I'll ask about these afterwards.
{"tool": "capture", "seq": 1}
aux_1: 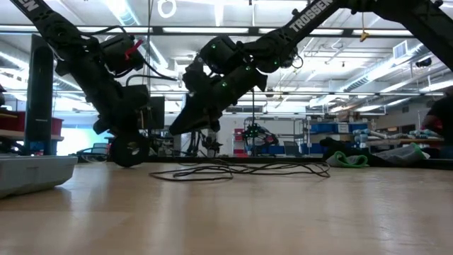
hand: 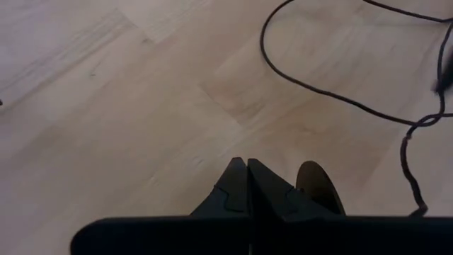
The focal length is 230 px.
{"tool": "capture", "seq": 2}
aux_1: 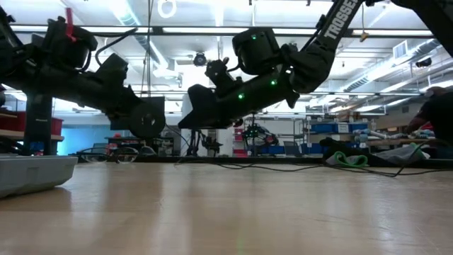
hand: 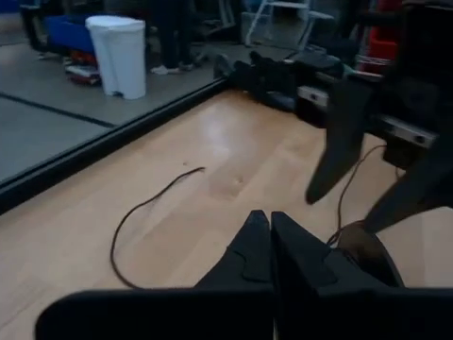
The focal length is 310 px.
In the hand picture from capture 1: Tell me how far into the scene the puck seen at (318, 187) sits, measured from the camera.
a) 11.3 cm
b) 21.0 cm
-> a
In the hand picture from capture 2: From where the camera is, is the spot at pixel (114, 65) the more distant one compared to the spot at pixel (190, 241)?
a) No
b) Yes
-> b
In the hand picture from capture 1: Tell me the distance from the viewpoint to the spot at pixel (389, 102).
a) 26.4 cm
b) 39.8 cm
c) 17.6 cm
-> c
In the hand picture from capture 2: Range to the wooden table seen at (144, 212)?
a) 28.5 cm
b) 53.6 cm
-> a
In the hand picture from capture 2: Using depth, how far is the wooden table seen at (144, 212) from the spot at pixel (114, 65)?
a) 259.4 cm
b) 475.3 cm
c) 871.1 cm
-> a
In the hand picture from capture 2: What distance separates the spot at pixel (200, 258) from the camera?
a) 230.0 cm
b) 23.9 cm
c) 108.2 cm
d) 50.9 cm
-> b
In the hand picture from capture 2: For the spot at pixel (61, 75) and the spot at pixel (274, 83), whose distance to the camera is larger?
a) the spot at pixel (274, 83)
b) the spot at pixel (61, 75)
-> b
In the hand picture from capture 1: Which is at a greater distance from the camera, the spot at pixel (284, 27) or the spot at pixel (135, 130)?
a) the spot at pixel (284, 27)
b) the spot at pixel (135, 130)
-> a
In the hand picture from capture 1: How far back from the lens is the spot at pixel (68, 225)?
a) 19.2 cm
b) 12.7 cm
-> b
